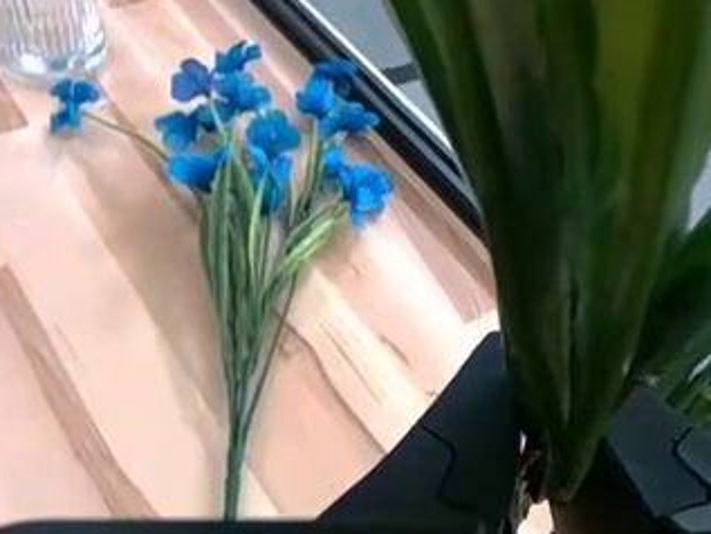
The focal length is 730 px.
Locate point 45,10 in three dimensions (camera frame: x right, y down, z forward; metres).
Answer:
(-0.177, -0.150, 0.450)

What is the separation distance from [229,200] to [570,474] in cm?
32.9

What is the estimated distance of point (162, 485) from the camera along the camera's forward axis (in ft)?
1.08

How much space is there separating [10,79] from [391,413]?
1.047 feet

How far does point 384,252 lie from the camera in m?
0.42

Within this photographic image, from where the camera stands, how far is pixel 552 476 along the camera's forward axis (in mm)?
84

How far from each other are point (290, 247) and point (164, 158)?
0.10 meters

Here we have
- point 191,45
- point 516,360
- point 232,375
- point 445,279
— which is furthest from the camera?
point 191,45

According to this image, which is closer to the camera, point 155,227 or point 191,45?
point 155,227

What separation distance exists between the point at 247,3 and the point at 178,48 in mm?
78

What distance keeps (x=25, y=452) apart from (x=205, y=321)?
95mm

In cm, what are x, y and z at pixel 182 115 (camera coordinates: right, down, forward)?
(-9.3, -8.4, 41.9)

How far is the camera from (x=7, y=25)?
45.8cm

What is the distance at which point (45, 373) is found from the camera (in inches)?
14.13

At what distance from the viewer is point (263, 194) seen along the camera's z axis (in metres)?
0.40

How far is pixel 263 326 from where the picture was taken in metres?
0.37

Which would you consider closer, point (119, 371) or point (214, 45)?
point (119, 371)

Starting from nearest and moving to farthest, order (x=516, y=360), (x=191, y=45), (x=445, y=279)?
1. (x=516, y=360)
2. (x=445, y=279)
3. (x=191, y=45)

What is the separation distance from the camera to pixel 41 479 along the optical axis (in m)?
0.33

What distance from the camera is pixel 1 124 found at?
457mm

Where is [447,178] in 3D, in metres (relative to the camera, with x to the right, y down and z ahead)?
(0.059, -0.056, 0.454)

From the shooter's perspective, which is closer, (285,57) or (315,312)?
(315,312)

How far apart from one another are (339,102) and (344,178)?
0.07 metres
